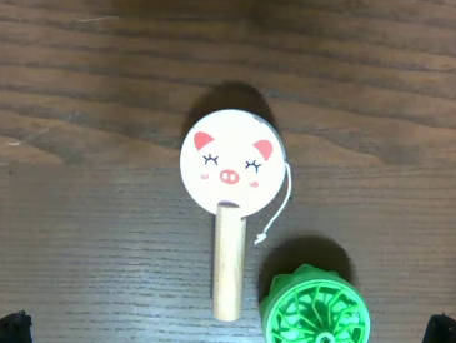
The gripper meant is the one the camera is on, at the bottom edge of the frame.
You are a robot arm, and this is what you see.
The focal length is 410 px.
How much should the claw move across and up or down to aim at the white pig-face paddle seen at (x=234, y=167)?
0.006 m to the right, then 0.001 m up

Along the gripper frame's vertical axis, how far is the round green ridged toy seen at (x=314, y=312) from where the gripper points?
0.062 m down

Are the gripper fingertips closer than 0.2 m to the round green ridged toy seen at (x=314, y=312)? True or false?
true

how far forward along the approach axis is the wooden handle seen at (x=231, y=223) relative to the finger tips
0.095 m

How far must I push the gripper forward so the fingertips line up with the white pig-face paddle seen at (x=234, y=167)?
0.103 m

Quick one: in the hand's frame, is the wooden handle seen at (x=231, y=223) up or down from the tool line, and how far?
0.024 m down

